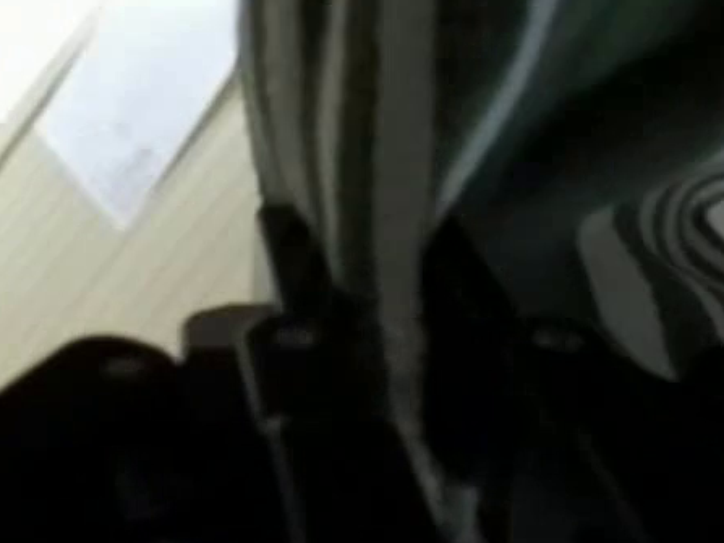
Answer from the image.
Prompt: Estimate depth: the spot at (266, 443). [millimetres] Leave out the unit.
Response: 106

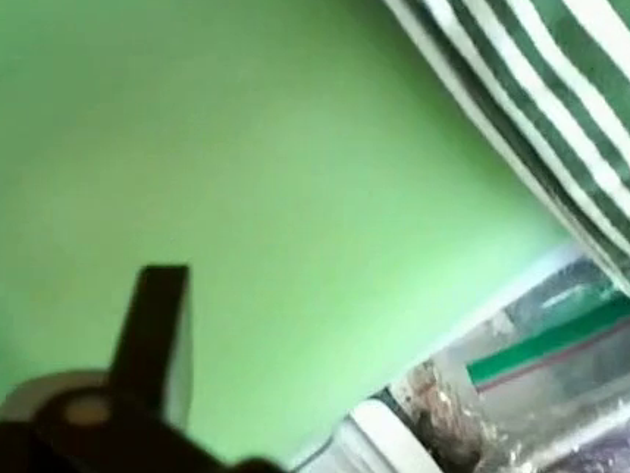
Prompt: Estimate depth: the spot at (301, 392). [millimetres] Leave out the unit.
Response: 480

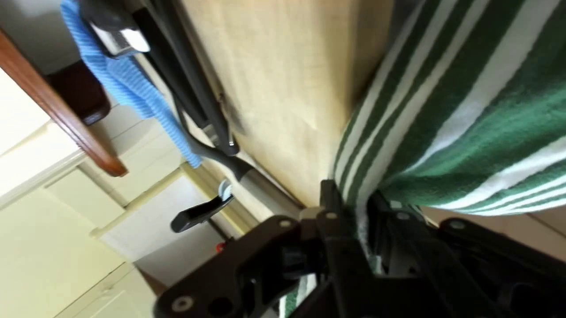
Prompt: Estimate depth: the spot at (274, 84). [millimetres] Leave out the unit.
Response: 198

